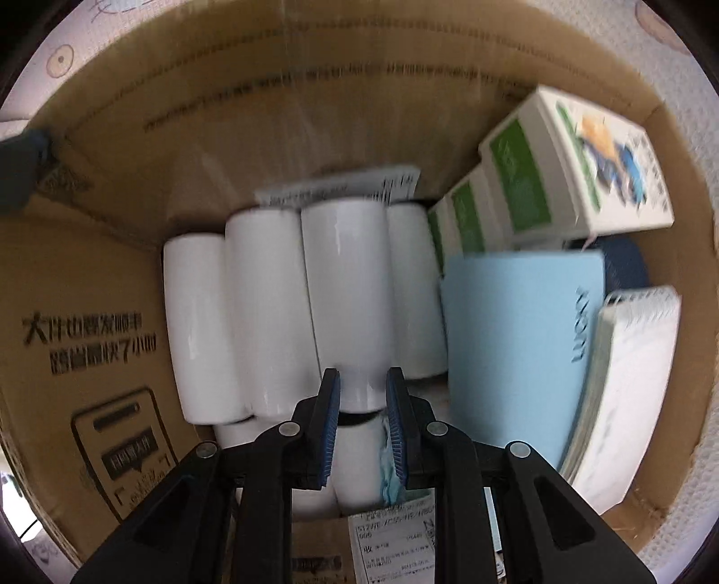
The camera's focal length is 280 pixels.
Q1. Depth reading at the spot at pixel column 285, row 428?
A1. 7.9 centimetres

Q2. What depth would a depth sensor at the camera report for the spot at pixel column 506, row 453?
A2. 6.5 centimetres

Q3. is the spot at pixel column 299, row 418 behind the spot at pixel column 220, row 466 depth-wise
True or false?
A3. true

Q4. What depth does the camera see the spot at pixel column 286, row 488 at?
A4. 5.8 centimetres

Q5. In three-dimensional space, how far apart are the spot at pixel column 299, row 418 and the spot at pixel column 286, row 488?
A5. 3.3 centimetres

